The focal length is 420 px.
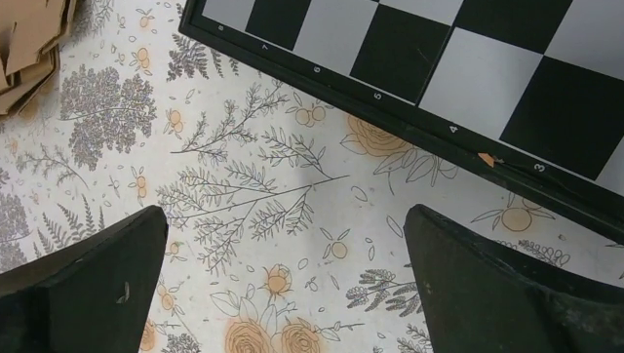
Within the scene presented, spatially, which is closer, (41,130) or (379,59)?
(379,59)

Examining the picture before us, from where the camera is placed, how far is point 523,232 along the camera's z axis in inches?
7.42

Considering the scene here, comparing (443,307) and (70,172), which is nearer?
(443,307)

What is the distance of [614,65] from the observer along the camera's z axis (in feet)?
0.496

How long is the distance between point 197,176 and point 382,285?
0.464 feet

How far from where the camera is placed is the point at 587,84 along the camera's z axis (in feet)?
0.511

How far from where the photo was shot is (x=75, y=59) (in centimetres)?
34.9

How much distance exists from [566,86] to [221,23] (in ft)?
0.576

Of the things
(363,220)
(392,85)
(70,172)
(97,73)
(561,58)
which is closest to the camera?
(561,58)

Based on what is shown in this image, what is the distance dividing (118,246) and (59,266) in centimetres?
1.9

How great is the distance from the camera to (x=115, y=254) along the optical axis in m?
0.105

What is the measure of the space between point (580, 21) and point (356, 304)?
0.163m

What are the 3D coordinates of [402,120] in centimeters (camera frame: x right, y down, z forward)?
(4.0, -2.5, 19.0)

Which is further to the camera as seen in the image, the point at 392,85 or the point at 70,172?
the point at 70,172

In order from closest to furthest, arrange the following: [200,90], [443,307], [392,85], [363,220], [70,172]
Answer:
1. [443,307]
2. [392,85]
3. [363,220]
4. [200,90]
5. [70,172]

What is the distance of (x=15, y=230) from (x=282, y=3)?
386 mm

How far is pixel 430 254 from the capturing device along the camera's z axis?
0.420 feet

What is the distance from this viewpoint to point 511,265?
9.3 centimetres

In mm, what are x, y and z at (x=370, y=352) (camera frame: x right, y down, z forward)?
(30, 93, 228)

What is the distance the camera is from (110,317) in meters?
0.102

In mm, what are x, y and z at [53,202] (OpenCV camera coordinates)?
(-242, 24, 379)

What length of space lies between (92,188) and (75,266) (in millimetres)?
292

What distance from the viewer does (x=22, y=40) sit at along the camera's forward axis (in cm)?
36.8
